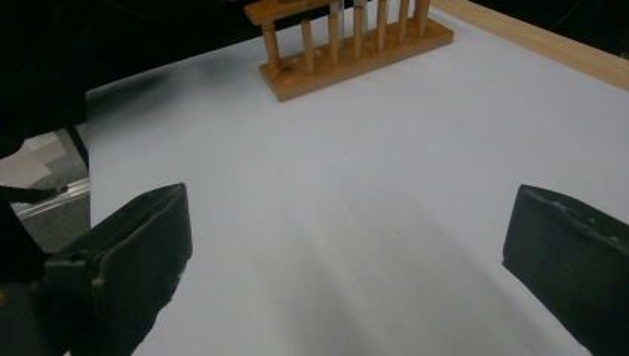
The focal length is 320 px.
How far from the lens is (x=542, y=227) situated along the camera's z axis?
75 mm

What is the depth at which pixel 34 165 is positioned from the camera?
1.33 m

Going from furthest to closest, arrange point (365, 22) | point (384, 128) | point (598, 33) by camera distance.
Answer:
point (598, 33), point (365, 22), point (384, 128)

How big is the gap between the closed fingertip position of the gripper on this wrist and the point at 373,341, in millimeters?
122

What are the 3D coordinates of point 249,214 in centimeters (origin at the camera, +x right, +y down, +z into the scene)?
(-5.2, 3.0, 26.2)

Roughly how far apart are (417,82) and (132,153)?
31.5 centimetres

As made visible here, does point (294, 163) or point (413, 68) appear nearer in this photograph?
point (294, 163)

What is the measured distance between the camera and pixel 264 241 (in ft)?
0.80

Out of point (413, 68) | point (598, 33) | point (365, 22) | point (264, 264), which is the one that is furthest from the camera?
point (598, 33)

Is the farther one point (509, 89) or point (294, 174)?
point (509, 89)

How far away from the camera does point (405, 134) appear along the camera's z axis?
0.31 m

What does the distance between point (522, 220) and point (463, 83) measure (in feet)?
1.03

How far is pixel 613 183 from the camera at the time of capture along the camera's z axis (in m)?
0.25

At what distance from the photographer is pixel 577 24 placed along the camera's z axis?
1.23 meters

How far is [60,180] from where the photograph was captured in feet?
4.27

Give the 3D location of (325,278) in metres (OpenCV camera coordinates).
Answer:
(0.008, 0.068, 0.219)

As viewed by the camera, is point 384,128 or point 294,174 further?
point 384,128

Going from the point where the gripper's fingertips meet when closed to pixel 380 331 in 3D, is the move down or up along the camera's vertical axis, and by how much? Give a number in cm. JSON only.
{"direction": "down", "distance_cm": 8.6}

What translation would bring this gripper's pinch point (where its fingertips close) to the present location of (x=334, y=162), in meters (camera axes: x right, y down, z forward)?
(0.010, -0.020, 0.179)

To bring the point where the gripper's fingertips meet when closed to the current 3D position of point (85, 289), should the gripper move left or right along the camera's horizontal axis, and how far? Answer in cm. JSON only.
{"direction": "left", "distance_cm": 4.8}

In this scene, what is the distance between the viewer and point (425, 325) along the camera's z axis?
0.632 feet

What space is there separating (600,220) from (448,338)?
14.8 cm

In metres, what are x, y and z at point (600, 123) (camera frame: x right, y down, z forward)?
(0.258, -0.049, 0.289)

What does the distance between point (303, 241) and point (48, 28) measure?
0.981 feet

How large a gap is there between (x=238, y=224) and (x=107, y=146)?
194mm

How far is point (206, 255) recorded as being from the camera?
9.45 inches

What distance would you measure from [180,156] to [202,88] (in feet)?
0.40
